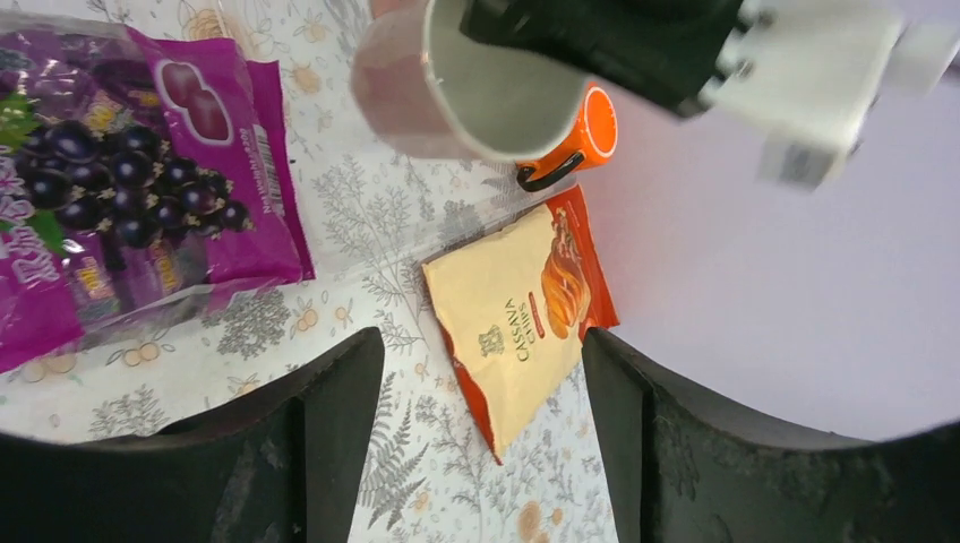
Operator: To keep clear of the orange mug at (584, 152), which way should the gripper head, left or right, from the camera's view? Answer in JSON.
Robot: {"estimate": "left"}
Operator: Quick one, camera's view: which side of the orange mug is closer to the gripper, left or right? Answer in JSON.
Robot: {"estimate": "left"}
